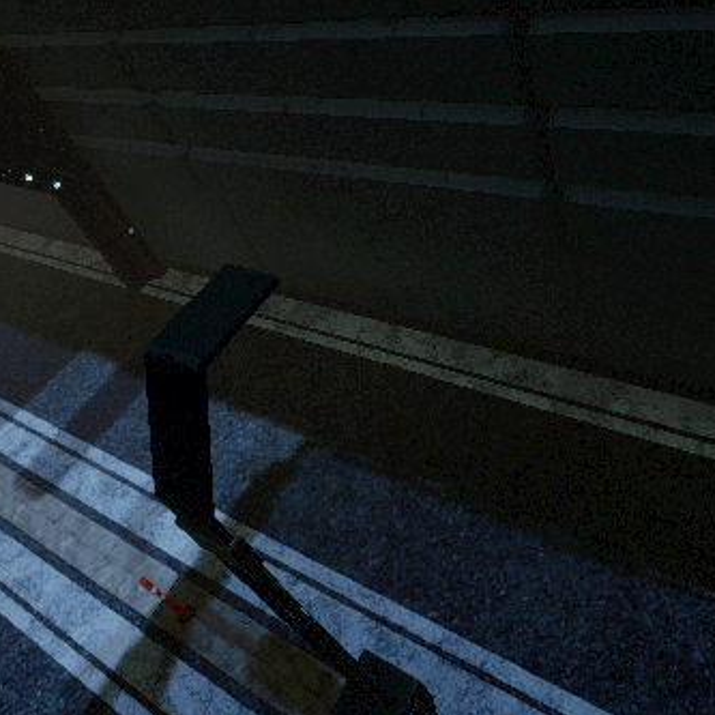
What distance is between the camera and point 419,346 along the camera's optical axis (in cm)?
1036

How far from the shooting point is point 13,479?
11737mm

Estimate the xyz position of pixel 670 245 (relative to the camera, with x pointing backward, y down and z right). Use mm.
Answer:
(-6347, -1096, 3094)

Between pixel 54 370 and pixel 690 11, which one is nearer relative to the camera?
pixel 690 11

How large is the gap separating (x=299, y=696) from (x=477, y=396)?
3926 mm

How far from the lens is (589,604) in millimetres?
7293

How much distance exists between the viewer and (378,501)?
900 cm

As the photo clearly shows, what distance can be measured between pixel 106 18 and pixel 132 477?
6384mm

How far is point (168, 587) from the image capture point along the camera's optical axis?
9.39 m

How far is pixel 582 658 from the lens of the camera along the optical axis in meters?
7.04

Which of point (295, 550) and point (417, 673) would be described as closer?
point (417, 673)

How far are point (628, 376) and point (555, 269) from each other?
1883 millimetres

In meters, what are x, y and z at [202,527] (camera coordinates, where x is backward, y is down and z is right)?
(-3.30, 0.70, -0.65)

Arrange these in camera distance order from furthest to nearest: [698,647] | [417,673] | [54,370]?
[54,370] > [417,673] > [698,647]

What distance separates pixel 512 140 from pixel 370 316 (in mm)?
5119

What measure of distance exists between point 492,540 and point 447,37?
5474mm

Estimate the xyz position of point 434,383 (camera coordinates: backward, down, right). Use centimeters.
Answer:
(-982, 30, 114)

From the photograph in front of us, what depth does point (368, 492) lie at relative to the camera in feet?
30.0

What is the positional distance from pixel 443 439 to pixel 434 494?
0.77 metres

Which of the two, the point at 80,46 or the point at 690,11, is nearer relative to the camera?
the point at 690,11

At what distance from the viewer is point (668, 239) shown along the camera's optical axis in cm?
629

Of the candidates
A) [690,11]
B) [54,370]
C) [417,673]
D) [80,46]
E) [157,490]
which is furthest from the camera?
[54,370]

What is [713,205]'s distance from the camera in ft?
19.0
